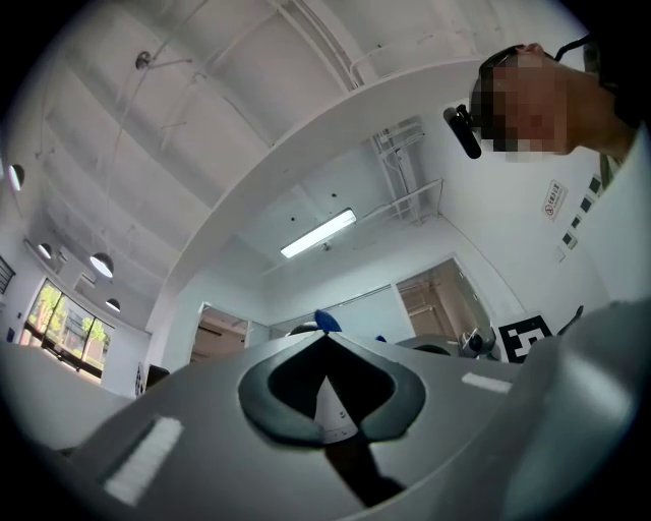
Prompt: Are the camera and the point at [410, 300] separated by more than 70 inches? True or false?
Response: true

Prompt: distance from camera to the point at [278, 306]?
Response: 308.7 centimetres

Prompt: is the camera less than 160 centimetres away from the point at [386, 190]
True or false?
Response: false

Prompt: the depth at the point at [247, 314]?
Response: 268.8 centimetres

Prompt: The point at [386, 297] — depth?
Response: 211.9 centimetres

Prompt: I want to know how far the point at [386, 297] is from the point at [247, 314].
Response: 250.0 centimetres

